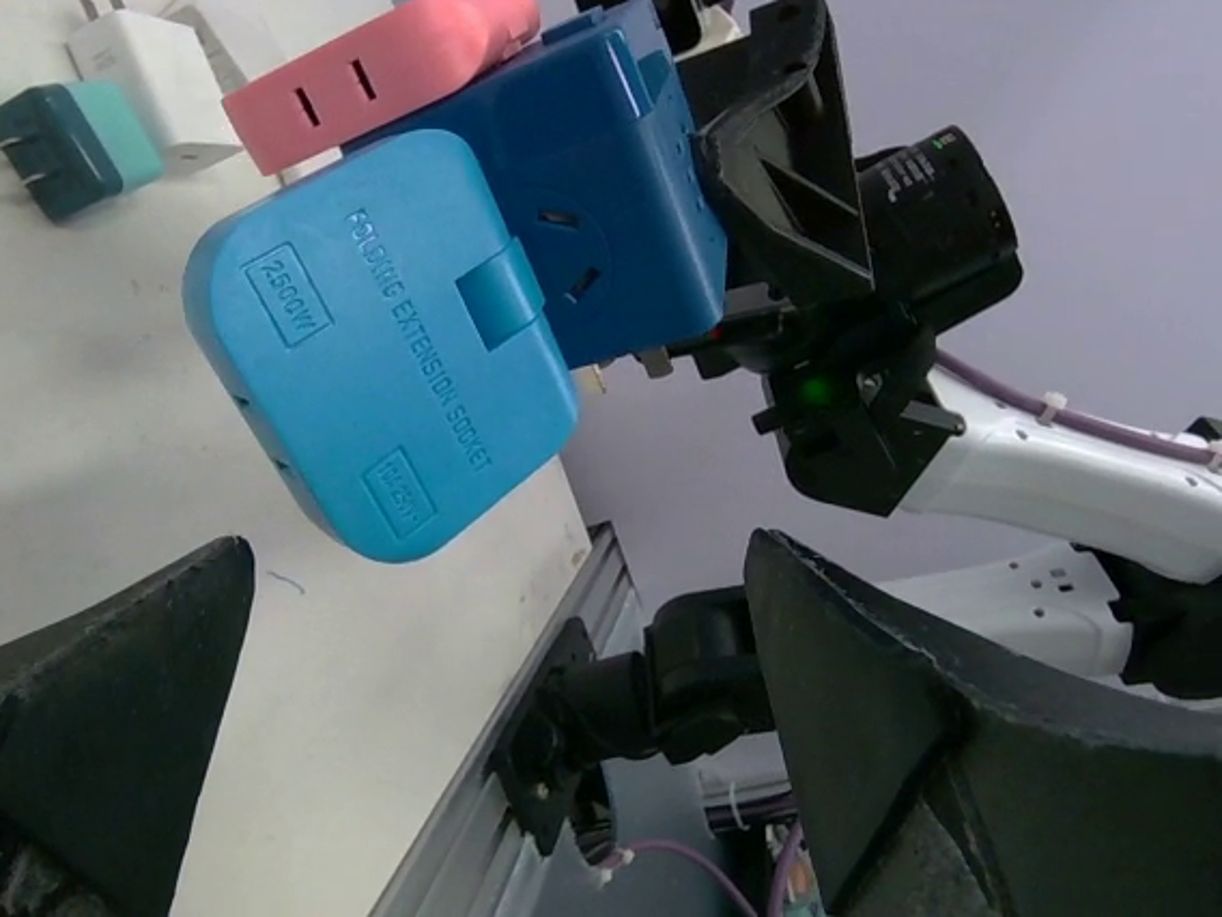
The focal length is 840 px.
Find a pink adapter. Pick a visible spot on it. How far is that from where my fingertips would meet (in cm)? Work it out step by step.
Where the fingertips would meet: pixel (500, 546), depth ≈ 14.8 cm
Pink adapter: pixel (384, 67), depth ≈ 14.8 cm
Forward = object depth - fingertip depth = 14.8 - 14.8 = 0.0 cm
Right of the fingertips ≈ -2.1 cm
Down from the fingertips ≈ -8.4 cm
Distance = sqrt(forward^2 + right^2 + down^2) = sqrt(0.0^2 + (-2.1)^2 + (-8.4)^2) = 8.7 cm
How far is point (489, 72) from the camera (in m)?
0.155
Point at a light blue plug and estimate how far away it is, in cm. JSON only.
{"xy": [384, 369], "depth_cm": 13.5}
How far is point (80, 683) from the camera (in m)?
0.091
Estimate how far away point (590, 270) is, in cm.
16.1
